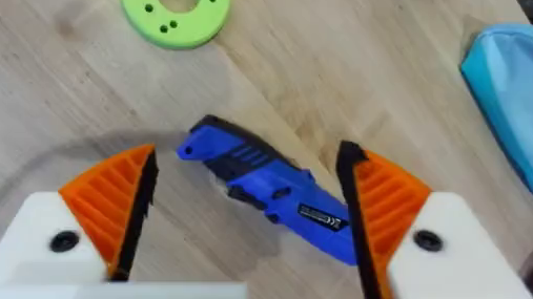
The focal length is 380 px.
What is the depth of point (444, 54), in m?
0.417
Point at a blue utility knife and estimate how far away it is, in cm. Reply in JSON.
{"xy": [268, 190], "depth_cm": 28.6}
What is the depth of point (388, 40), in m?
0.393
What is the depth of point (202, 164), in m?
0.333
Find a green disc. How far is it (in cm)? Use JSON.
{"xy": [173, 0], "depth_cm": 32.1}
